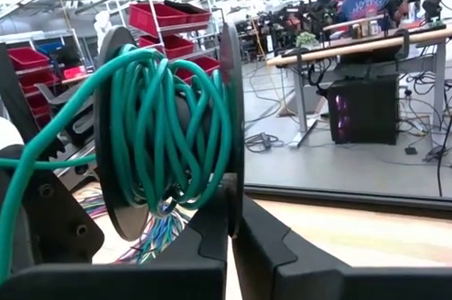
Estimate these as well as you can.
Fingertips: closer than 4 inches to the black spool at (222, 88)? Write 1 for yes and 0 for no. 1
